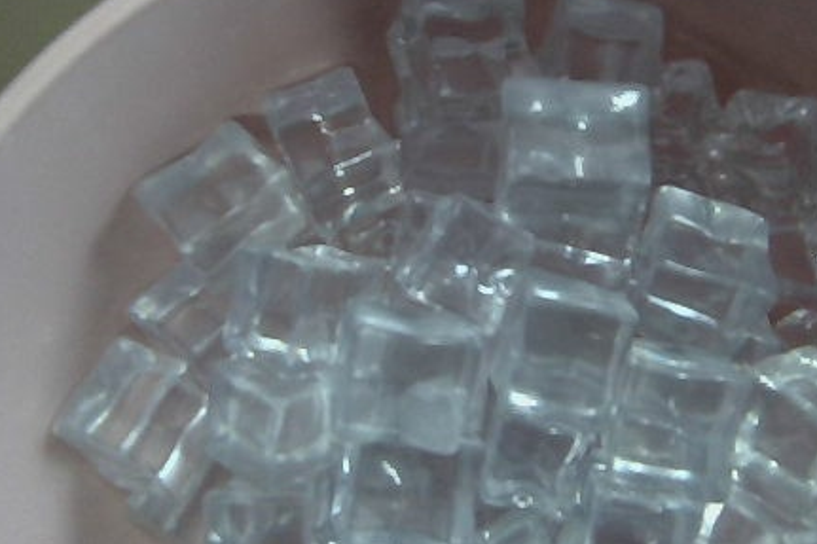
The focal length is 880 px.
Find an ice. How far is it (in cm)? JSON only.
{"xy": [224, 196], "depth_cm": 17.0}
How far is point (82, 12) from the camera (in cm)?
21.2
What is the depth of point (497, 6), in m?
0.157
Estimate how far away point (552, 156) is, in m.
0.149
